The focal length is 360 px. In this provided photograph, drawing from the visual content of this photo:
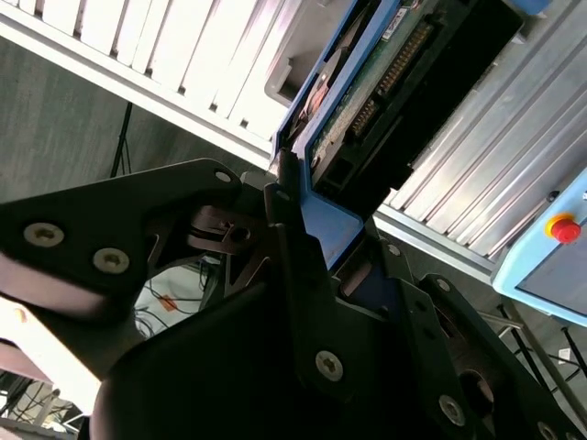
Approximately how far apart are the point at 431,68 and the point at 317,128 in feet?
0.188

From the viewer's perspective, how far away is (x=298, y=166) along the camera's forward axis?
14.9cm

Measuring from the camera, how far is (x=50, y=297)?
64mm

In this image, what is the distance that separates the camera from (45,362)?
0.220 ft

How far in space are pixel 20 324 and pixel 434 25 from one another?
0.405 ft

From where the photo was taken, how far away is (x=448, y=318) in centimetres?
11.1

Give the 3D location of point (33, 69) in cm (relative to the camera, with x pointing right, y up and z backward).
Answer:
(-84.3, 48.5, -116.9)

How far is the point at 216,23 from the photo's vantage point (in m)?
0.378

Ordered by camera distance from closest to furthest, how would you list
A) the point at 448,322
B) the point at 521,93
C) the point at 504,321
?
the point at 448,322, the point at 521,93, the point at 504,321

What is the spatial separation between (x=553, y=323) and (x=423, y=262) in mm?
793

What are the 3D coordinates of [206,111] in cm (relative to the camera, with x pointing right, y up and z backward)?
(-10.1, 12.6, -42.8)

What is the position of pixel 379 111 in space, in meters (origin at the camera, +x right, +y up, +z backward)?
(0.028, 0.034, -0.116)

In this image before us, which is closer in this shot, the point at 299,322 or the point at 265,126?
the point at 299,322

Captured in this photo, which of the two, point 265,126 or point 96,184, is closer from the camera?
point 96,184

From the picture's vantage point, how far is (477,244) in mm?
520

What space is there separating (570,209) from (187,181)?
1.656ft

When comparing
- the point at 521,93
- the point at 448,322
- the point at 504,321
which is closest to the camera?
the point at 448,322

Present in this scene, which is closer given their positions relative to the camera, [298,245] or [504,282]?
[298,245]

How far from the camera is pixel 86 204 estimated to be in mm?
78

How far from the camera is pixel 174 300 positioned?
1500 mm

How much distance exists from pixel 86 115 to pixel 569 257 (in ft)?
4.553

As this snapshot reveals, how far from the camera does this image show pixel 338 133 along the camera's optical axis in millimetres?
130

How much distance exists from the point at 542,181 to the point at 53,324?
1.806 feet
